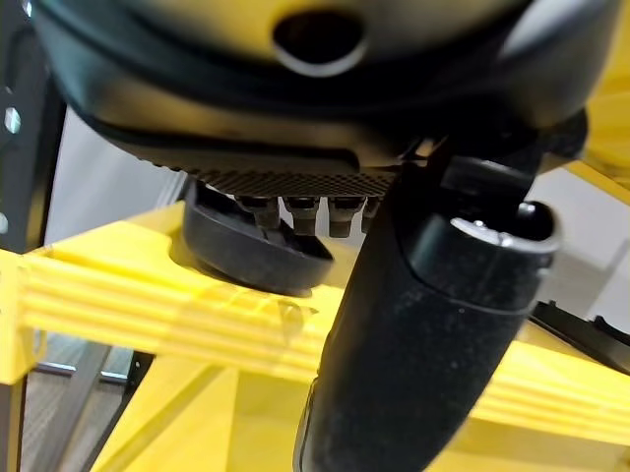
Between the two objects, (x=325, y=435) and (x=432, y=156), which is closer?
(x=432, y=156)

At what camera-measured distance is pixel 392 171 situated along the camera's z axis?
73 millimetres

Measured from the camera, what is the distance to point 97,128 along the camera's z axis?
59 mm

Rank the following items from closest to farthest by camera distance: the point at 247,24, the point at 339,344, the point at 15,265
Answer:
the point at 247,24, the point at 339,344, the point at 15,265

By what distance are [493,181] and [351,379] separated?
61 mm

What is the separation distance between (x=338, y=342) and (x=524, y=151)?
2.64 inches

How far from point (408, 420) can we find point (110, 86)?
9.4 cm

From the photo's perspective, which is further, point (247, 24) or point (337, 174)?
point (337, 174)

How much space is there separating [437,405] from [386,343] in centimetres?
1.9

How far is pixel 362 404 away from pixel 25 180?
0.23 meters

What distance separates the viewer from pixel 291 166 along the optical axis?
69 mm

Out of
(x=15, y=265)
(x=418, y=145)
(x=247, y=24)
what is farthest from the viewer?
(x=15, y=265)

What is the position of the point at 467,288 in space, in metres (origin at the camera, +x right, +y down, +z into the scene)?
(0.030, 0.009, 0.065)

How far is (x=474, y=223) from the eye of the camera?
64mm

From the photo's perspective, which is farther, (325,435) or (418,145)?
(325,435)

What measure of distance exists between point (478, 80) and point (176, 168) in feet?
0.21

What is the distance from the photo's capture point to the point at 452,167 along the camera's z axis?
0.06 m

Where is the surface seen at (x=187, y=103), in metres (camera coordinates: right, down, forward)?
(-0.025, -0.026, 0.053)

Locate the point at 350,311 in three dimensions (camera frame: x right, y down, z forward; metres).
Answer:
(0.006, 0.018, 0.085)

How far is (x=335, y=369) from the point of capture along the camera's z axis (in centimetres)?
8.8

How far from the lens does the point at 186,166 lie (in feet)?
0.22

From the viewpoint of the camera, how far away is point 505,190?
63mm

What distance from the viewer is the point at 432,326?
0.225 feet
